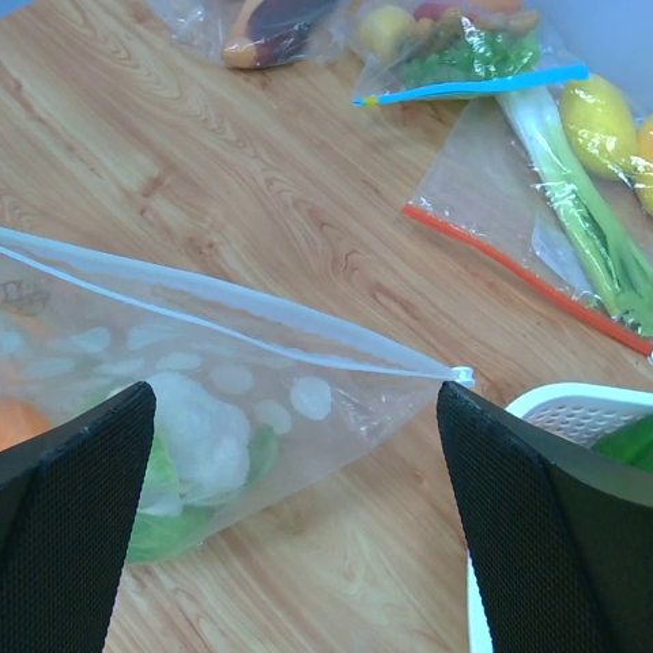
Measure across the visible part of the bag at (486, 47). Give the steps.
Actual size ≈ 20.0 cm
Edges: (358, 53), (560, 44)
Apparent size = √((560 - 358)² + (53 - 44)²) = 202 px
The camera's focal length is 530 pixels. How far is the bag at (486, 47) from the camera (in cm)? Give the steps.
Depth = focal length · actual size / apparent size = 530 · 20.0 / 202 = 52.5 cm
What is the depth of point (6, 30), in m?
0.609
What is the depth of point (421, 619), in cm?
37.2
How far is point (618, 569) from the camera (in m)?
0.067
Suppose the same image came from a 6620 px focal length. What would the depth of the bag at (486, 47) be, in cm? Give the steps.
Depth = focal length · actual size / apparent size = 6620 · 20.0 / 202 = 655.4 cm
